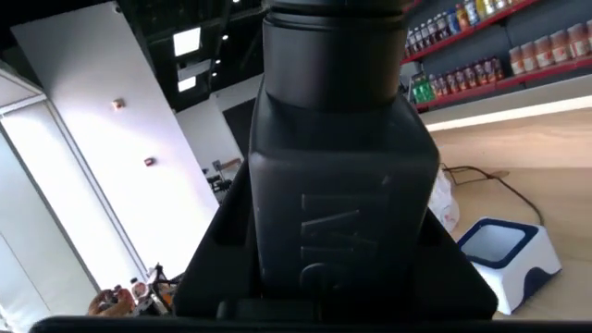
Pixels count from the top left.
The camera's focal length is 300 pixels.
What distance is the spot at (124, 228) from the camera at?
about 325.5cm
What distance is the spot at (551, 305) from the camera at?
about 36.3cm
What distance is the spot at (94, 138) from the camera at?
about 327.6cm
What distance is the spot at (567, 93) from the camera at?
about 49.9cm
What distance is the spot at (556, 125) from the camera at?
about 60.9cm
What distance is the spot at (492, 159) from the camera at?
about 76.8cm
